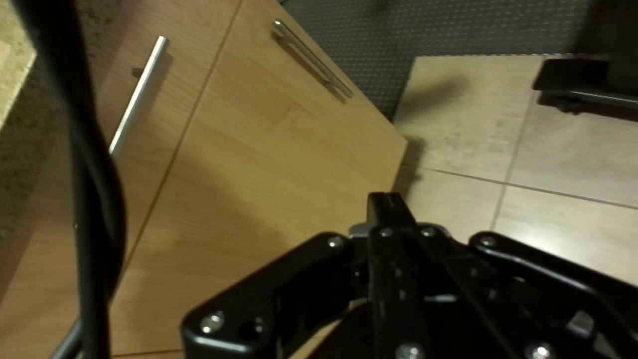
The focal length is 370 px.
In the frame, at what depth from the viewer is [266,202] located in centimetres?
59.3

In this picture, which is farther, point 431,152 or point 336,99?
point 431,152

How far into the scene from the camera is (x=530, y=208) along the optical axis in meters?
0.844

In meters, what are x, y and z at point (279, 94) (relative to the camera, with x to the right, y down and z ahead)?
(-0.064, -0.132, 0.563)

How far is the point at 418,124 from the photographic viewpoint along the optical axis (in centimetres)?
107.8

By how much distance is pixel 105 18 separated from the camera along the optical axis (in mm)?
326

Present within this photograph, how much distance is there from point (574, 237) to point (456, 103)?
44.5 cm

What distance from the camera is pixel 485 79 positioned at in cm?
99.8

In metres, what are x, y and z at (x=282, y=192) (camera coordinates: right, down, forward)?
(-0.065, 0.020, 0.618)

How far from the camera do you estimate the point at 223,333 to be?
0.271 ft

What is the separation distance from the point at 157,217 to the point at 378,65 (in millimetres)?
969

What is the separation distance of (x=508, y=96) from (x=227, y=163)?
0.779 m

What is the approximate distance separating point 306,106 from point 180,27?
250 mm

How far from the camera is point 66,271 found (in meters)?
0.361

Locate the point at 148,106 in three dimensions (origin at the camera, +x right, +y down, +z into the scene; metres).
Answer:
(-0.190, -0.081, 0.404)

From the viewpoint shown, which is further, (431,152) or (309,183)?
(431,152)

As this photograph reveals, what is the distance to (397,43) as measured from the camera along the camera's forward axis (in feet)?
3.956

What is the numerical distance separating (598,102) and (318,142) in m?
0.666

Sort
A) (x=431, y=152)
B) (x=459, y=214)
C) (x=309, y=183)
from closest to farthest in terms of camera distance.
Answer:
(x=309, y=183), (x=459, y=214), (x=431, y=152)

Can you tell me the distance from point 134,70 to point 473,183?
812mm

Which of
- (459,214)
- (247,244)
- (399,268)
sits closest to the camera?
(399,268)

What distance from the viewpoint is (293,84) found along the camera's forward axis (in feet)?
1.909
